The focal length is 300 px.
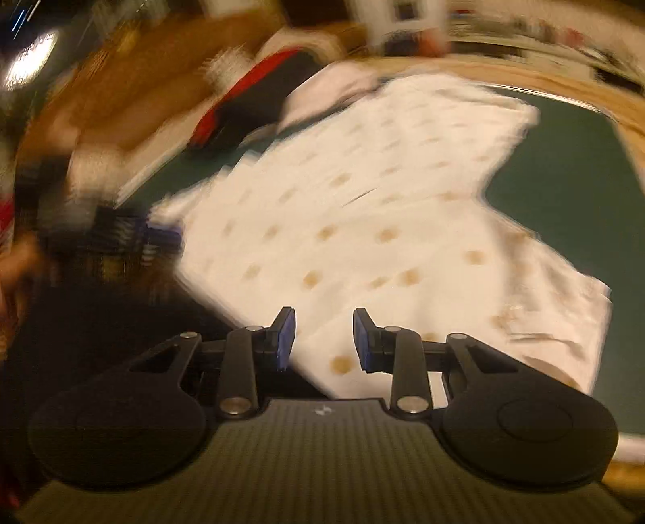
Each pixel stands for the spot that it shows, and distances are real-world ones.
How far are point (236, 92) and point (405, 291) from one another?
457 millimetres

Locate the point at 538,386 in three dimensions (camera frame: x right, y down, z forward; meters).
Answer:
(0.046, 0.029, 0.048)

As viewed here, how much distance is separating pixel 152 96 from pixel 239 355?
65.80 inches

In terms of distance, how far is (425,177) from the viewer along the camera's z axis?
0.32 meters

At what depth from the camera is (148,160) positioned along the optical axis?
0.96 metres

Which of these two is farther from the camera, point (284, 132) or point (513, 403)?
point (284, 132)

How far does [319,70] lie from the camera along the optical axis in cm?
53.5

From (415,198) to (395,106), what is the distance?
22.3 centimetres

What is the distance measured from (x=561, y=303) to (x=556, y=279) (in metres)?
0.02

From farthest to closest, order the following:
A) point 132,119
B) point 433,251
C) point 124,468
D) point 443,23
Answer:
1. point 443,23
2. point 132,119
3. point 433,251
4. point 124,468

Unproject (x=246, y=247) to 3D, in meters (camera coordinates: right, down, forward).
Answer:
(-0.077, -0.005, 0.300)

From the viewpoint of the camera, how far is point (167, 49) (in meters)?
1.25

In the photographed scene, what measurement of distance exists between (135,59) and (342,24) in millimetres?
1181

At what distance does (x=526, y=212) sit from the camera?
0.25 m

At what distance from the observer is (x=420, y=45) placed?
1656mm

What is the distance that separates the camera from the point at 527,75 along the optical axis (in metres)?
0.49

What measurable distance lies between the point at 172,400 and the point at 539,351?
222 mm

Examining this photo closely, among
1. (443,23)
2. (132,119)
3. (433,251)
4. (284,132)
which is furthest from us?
(443,23)

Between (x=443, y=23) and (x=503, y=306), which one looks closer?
(x=503, y=306)

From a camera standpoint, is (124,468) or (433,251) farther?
(433,251)

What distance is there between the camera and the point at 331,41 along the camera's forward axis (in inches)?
49.06

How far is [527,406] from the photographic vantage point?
0.04 metres

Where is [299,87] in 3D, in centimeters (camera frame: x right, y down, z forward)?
(-4.3, -31.2, 51.0)
